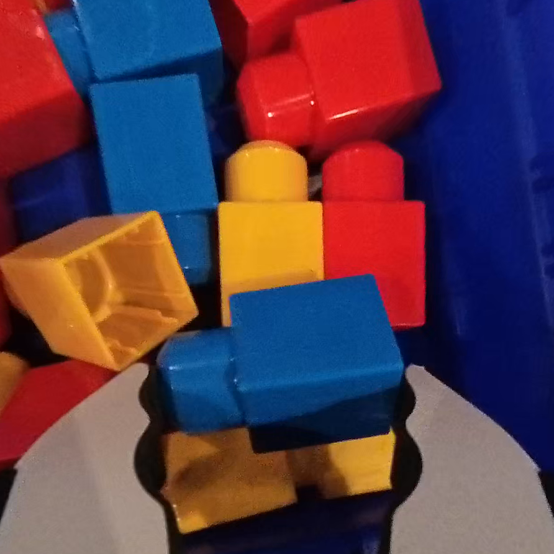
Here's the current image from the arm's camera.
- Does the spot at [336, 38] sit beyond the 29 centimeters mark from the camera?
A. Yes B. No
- B. No
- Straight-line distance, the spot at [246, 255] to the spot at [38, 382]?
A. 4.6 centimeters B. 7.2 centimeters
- B. 7.2 centimeters
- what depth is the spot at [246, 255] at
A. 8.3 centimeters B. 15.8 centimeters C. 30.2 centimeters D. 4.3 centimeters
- B. 15.8 centimeters
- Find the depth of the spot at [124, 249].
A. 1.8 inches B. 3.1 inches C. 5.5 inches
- C. 5.5 inches
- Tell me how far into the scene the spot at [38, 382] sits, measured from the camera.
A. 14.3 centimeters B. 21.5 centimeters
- A. 14.3 centimeters
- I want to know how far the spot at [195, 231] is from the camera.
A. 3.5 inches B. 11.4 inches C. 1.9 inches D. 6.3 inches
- D. 6.3 inches
